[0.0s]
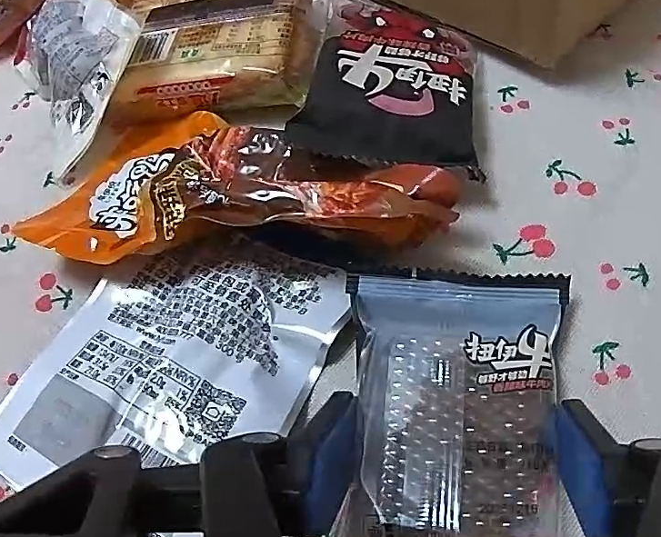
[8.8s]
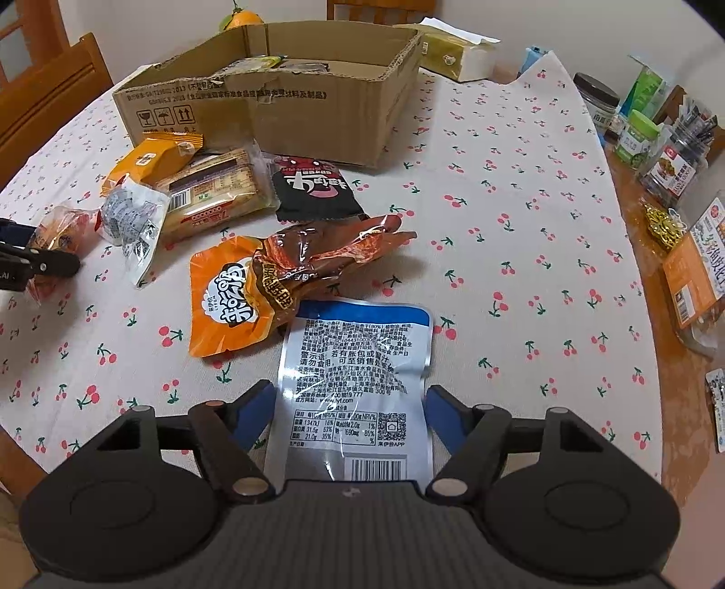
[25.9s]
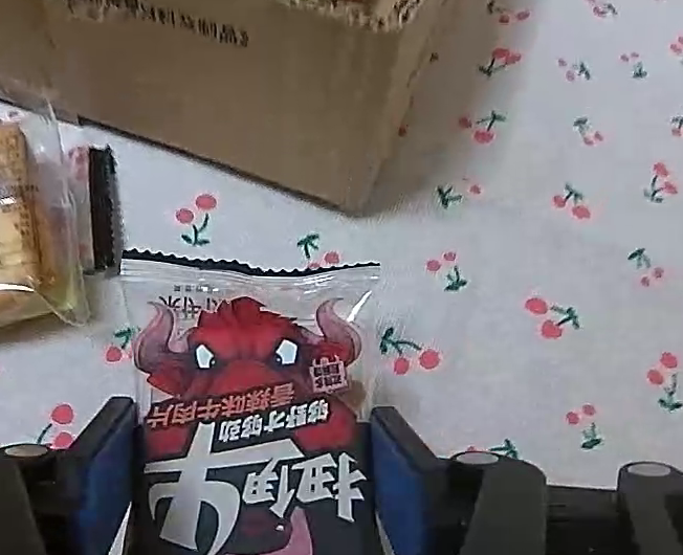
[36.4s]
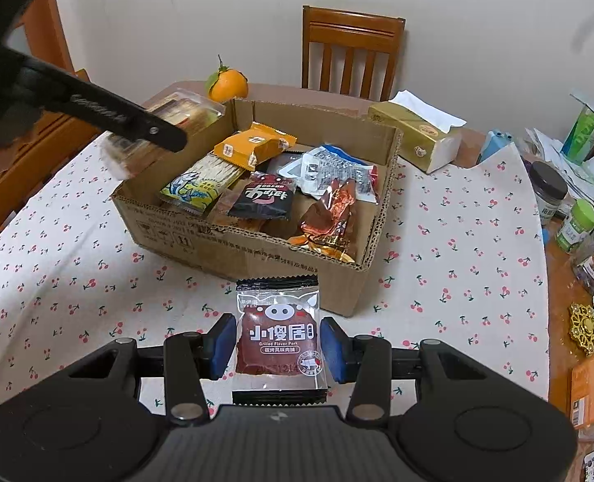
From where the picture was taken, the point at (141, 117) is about 0.142 metres away.
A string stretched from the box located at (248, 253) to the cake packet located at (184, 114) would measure 0.124 metres.
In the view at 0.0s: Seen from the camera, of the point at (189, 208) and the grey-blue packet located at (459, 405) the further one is the point at (189, 208).
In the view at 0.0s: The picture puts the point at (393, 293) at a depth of 0.159 metres.
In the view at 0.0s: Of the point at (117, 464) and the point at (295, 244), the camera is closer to the point at (117, 464).
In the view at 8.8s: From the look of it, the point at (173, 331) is 0.176 metres from the camera.
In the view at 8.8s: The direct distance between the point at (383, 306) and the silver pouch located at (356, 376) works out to 0.042 metres.
